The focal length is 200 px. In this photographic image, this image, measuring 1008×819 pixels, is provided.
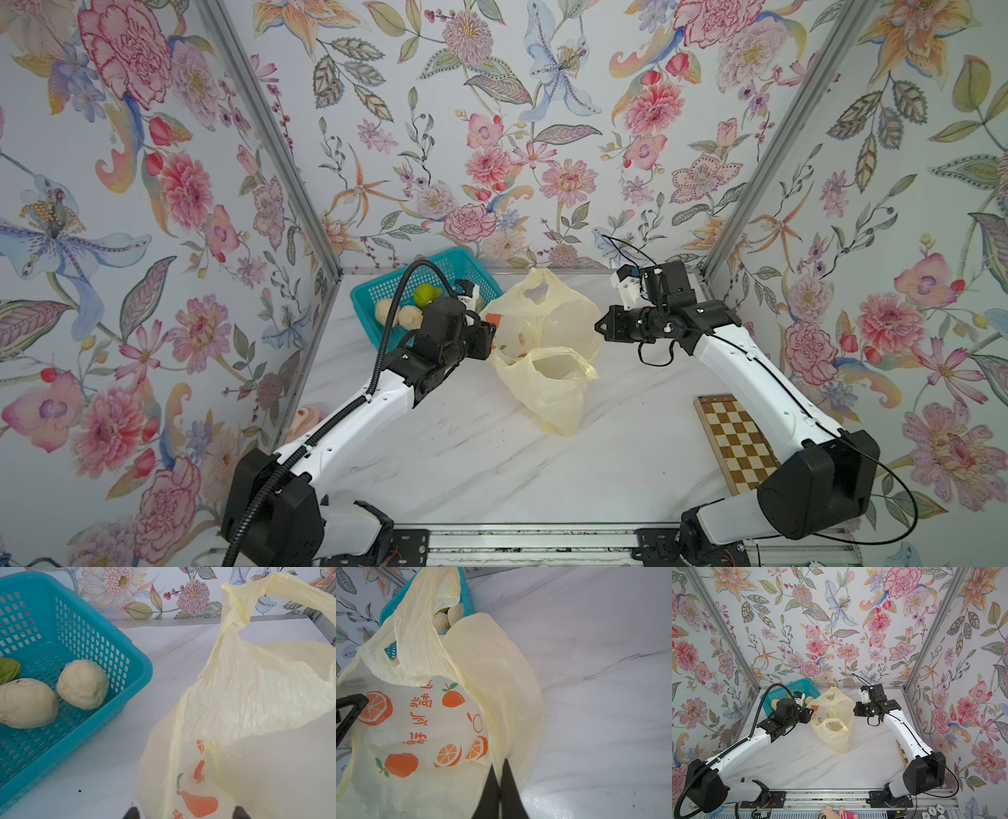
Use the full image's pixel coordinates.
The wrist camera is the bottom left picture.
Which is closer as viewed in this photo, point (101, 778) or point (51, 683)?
point (101, 778)

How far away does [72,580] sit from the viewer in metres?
0.418

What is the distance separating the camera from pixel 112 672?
1.110 ft

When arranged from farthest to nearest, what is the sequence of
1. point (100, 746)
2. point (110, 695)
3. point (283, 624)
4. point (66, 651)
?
point (283, 624), point (66, 651), point (110, 695), point (100, 746)

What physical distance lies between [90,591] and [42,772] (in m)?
0.357

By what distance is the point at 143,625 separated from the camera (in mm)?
490

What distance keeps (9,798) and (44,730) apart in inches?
5.57

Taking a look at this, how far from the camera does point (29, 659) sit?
0.382 meters

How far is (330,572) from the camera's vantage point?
58.0cm

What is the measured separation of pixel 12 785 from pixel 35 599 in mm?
280

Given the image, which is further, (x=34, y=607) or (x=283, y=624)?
(x=283, y=624)

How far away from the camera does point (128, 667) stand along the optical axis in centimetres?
30.9

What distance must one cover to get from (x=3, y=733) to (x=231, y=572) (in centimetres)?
55.0

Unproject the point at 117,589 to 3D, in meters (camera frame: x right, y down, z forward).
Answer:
(-0.104, -0.203, 0.454)

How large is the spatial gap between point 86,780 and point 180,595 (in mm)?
428

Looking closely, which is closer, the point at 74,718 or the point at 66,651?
the point at 74,718

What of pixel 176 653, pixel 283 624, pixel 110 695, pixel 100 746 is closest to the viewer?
pixel 100 746

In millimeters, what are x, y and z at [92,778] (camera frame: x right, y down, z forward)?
(-105, 114, 295)

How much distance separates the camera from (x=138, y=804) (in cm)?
28.6

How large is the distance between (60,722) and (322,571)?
763 millimetres

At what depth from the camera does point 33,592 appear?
347mm

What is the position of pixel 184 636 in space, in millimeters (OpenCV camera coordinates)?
(40, -124, 486)

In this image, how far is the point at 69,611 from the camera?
0.343 meters
